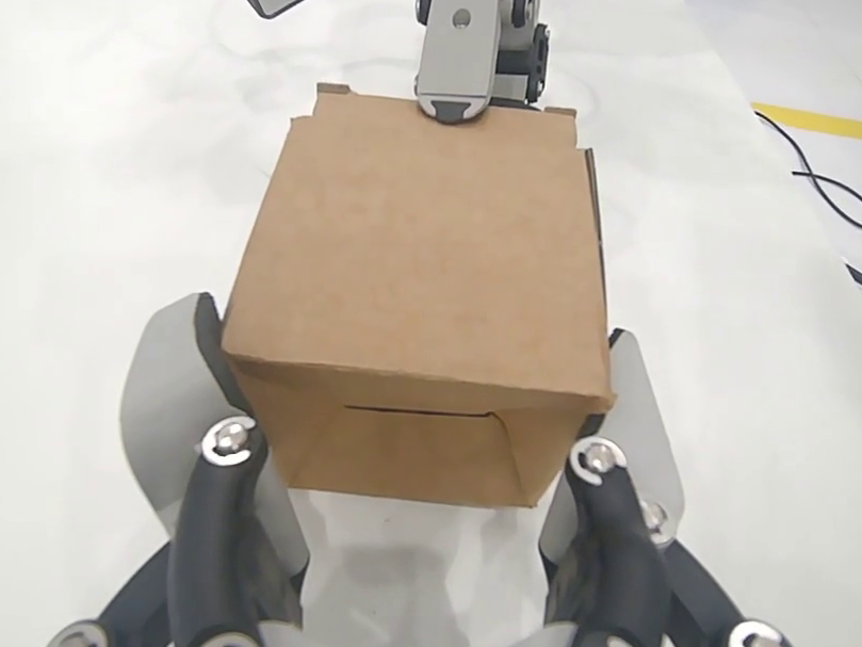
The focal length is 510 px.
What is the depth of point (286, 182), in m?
0.12
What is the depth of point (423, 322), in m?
0.11
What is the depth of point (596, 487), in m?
0.09
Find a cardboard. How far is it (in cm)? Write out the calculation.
Location: (415, 332)
Edges: (237, 277), (605, 321)
Apparent size = √((605 - 237)² + (321 - 277)²) = 371 px
True size ≈ 8.0 cm
Distance = focal length × true size / apparent size = 510 × 8.0 / 371 = 11.0 cm
